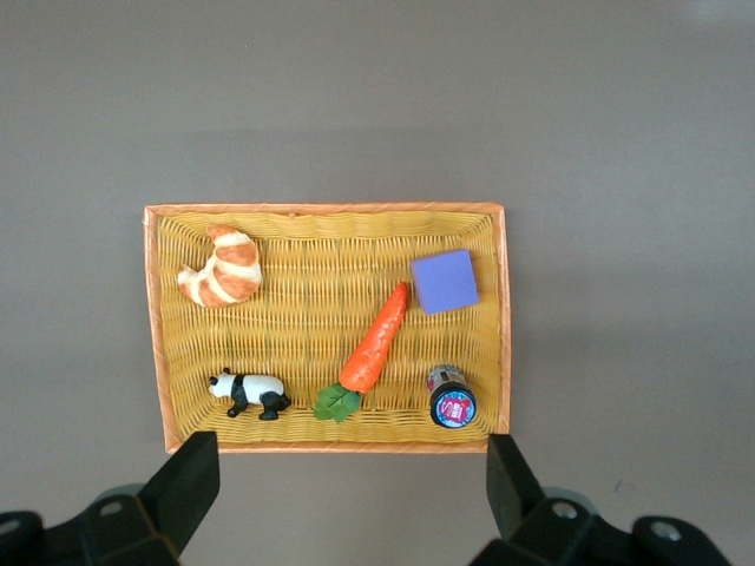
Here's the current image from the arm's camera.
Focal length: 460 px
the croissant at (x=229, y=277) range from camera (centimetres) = 50.9
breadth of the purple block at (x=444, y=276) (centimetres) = 6.4
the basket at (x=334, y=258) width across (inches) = 10.9
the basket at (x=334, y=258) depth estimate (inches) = 22.0
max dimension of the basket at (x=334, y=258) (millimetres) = 396
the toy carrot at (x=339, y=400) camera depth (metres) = 0.540
